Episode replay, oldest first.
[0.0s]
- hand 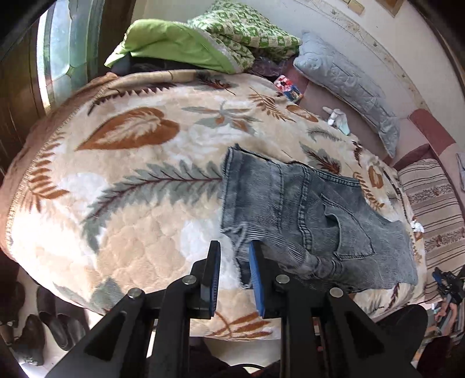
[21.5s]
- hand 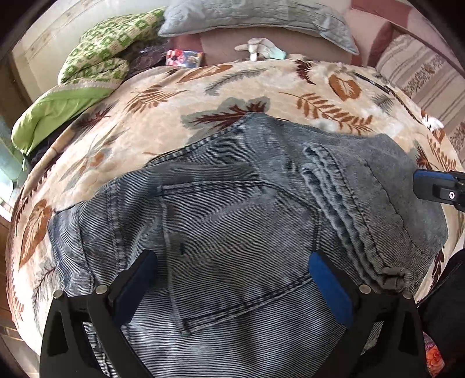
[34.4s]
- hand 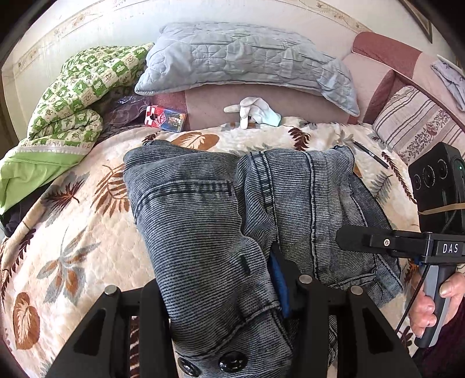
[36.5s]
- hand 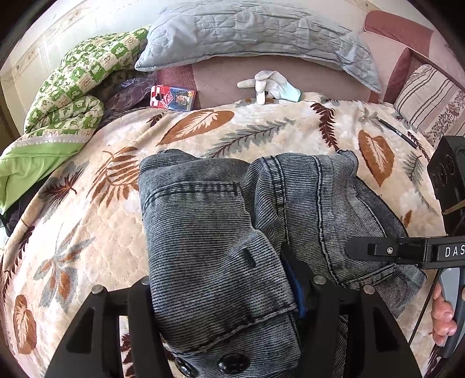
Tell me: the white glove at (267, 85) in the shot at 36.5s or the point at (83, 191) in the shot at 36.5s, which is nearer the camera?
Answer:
The point at (83, 191) in the shot at 36.5s.
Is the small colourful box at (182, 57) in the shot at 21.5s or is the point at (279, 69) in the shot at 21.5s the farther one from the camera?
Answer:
The small colourful box at (182, 57) in the shot at 21.5s.
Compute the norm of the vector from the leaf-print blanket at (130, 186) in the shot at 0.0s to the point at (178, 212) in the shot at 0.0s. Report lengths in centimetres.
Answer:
6.7 cm.
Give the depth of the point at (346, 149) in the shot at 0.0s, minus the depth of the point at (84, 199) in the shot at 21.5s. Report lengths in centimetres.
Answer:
34.5 cm.
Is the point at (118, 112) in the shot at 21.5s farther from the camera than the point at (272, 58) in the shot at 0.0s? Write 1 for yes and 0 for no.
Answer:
0
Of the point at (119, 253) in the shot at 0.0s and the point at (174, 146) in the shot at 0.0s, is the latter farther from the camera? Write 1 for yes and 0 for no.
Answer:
1
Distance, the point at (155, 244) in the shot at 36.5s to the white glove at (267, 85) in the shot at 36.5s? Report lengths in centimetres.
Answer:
45.4 cm.
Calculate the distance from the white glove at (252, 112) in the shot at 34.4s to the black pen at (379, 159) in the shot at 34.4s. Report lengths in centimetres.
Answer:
41.9 cm.
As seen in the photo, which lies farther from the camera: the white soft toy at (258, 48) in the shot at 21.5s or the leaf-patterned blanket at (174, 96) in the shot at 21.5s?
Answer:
The white soft toy.
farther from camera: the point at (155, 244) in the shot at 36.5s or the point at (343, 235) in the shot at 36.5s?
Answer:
The point at (343, 235) in the shot at 36.5s.
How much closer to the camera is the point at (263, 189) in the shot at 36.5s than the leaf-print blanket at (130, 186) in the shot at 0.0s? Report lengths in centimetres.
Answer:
5.9 cm.
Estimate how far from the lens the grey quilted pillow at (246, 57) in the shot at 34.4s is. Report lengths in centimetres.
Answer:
31.4 cm.
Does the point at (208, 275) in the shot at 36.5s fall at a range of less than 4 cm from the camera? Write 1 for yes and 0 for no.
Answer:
0
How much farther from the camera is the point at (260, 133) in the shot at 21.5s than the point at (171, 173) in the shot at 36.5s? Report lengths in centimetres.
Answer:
6.7 cm.
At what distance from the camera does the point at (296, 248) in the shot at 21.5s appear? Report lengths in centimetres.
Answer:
12.5 cm.
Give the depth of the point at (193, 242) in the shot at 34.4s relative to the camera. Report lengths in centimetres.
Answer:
8.2 cm.
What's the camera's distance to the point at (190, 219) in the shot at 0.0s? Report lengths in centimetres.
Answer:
19.3 cm.
